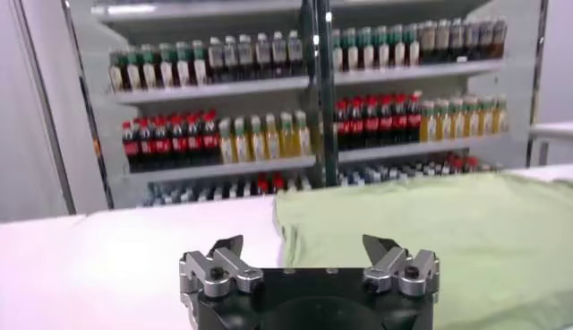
deeper object, the point at (x=141, y=304) vs the cloth @ (x=440, y=233) - The cloth @ (x=440, y=233).
depth of the point at (x=169, y=56) - 1.29 m.
the point at (x=488, y=24) depth from viewpoint - 1.35 m.
distance camera to the point at (x=561, y=135) - 1.14 m.
